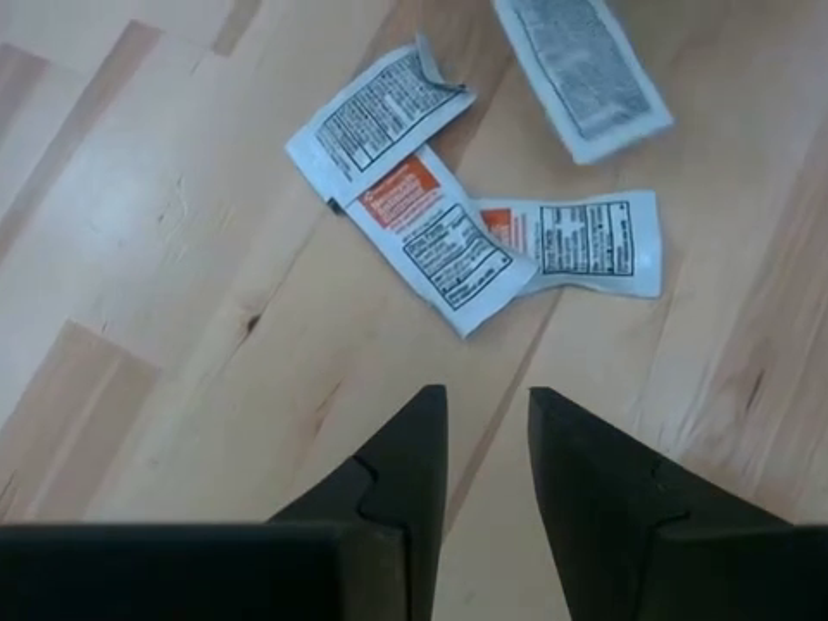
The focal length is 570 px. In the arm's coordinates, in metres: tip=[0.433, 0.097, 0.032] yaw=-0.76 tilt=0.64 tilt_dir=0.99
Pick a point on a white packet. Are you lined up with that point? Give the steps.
White packet: pixel (594, 87)
Going straight down, the gripper lands at: (496, 422)
Offset right in the image ≈ 0.031 m
Offset up in the image ≈ 0.093 m
Image right, in the arm's axes = (cos(yaw), sin(yaw)) = (cos(-0.76), sin(-0.76)) = (0.725, -0.689)
Image up, in the arm's axes = (-sin(yaw), cos(yaw)) = (0.689, 0.725)
Move = offset right * image right + offset up * image up = 0.031 * (0.725, -0.689) + 0.093 * (0.689, 0.725) = (0.087, 0.046) m
New position = tip + move = (0.433, 0.097) + (0.087, 0.046) = (0.520, 0.143) m
Length of the move = sqrt(0.087^2 + 0.046^2) = 0.098 m
Lined up (within 0.02 m)? 0.098 >= 0.02, so no
